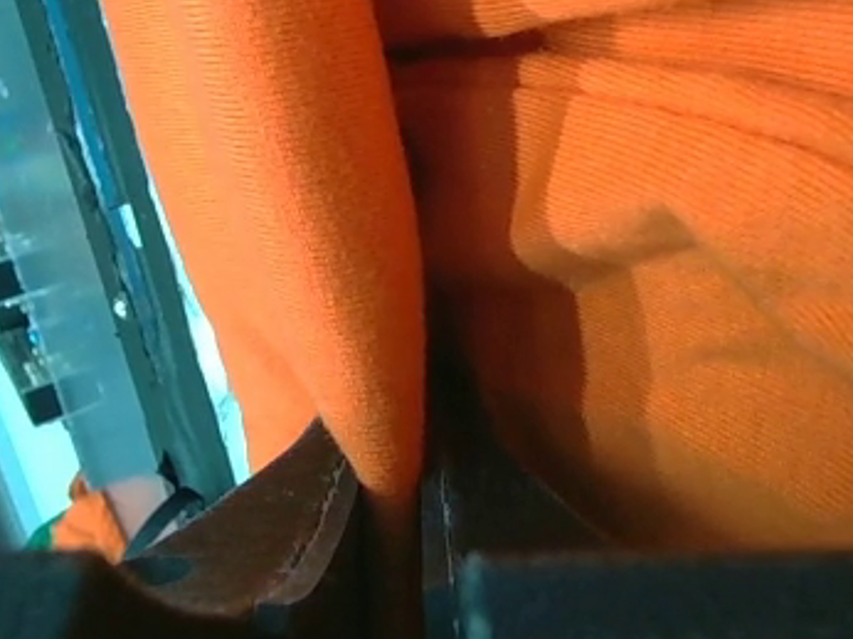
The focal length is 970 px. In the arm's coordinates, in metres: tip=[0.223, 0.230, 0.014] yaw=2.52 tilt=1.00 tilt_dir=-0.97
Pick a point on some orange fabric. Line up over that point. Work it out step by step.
Orange fabric: at (777, 6)
Spot straight below the gripper: (436, 374)
Gap right in the picture: about 0.048 m
Gap up in the picture: about 0.072 m
Picture right, in the arm's axes = (cos(yaw), sin(yaw)) = (cos(2.52), sin(2.52)) = (-0.813, 0.582)
Picture up, in the arm's axes = (-sin(yaw), cos(yaw)) = (-0.582, -0.813)
Move = gap right * picture right + gap up * picture up = 0.048 * (-0.813, 0.582) + 0.072 * (-0.582, -0.813) = (-0.081, -0.031) m
Goal = tip + move = (0.223, 0.230) + (-0.081, -0.031) = (0.142, 0.199) m
Distance to move = sqrt((-0.081)^2 + (-0.031)^2) = 0.087 m
Lined up before moving (within 0.02 m)? 0.087 >= 0.02, so no
